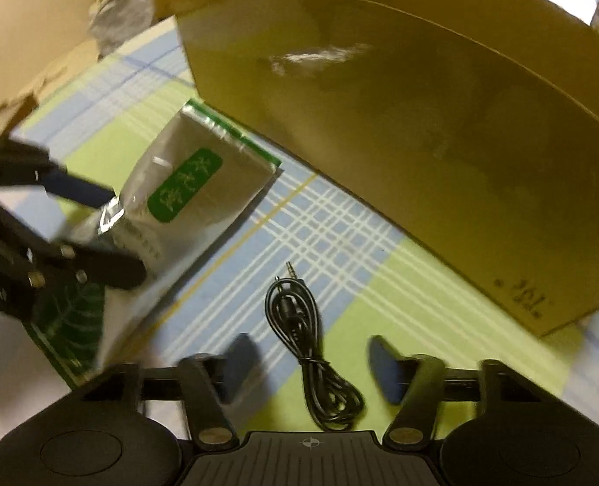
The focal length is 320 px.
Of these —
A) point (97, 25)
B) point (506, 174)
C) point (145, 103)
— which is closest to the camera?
point (506, 174)

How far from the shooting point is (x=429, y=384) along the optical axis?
75mm

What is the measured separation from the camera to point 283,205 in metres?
0.208

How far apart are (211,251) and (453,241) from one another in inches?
5.49

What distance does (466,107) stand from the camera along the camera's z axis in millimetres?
103

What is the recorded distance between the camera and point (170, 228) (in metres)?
0.174

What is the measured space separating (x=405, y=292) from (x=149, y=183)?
158mm

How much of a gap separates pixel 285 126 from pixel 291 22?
0.079m

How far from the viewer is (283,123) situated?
0.677 feet

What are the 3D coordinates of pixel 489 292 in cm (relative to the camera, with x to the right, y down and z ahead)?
(10.9, 2.7, 16.4)

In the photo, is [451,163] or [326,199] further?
[326,199]

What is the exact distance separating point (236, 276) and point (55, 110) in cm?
36.0

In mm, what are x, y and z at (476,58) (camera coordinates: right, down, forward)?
(59, -64, 86)

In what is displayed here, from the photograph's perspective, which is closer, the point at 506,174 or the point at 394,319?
the point at 506,174

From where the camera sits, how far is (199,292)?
17.9 centimetres

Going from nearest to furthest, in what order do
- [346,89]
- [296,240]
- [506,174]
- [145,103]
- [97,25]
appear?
[506,174], [346,89], [296,240], [145,103], [97,25]

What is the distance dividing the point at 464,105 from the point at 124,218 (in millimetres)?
172

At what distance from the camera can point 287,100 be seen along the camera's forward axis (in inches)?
7.22

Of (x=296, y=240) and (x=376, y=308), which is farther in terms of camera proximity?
(x=296, y=240)

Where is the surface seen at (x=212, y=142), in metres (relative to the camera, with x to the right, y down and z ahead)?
(-0.054, -0.063, 0.190)

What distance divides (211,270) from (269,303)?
4.2 centimetres

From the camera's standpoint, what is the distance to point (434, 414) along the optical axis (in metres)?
0.061

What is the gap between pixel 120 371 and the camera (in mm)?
76
